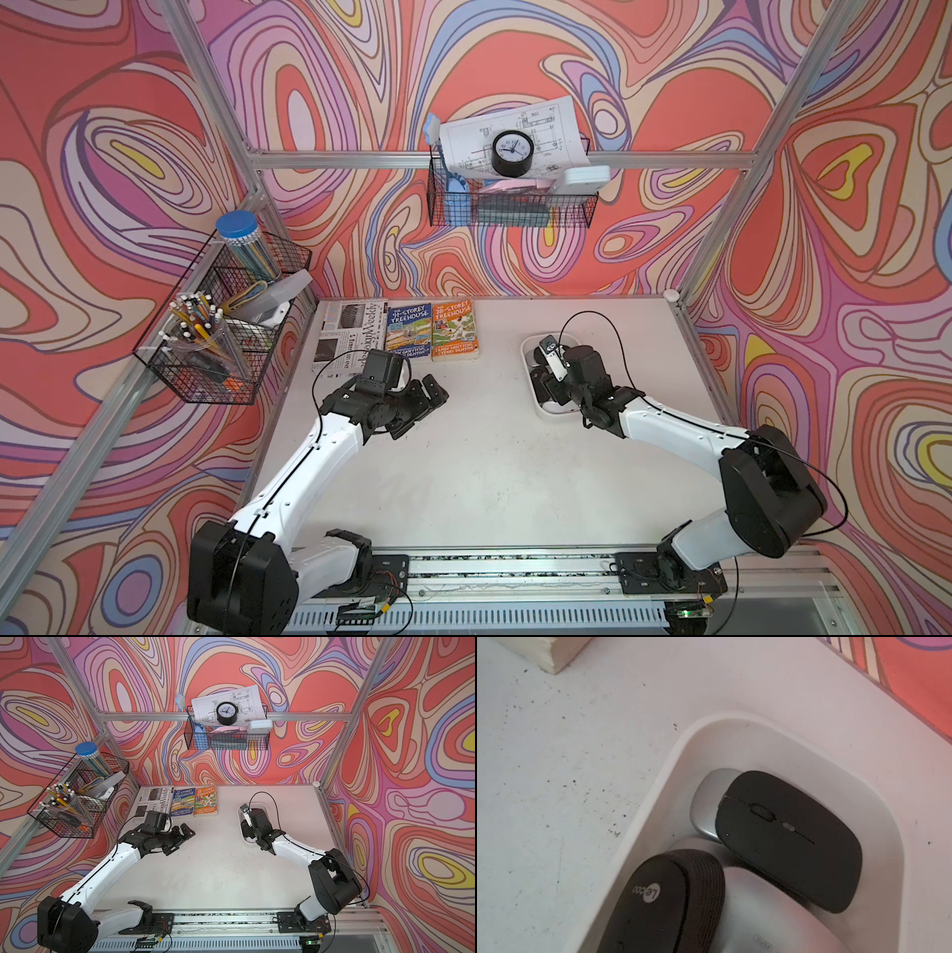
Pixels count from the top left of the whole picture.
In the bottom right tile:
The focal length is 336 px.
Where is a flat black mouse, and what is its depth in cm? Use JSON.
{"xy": [787, 838], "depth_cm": 20.9}
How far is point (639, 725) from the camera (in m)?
0.26
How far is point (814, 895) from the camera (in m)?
0.21
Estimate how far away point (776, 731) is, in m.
0.22
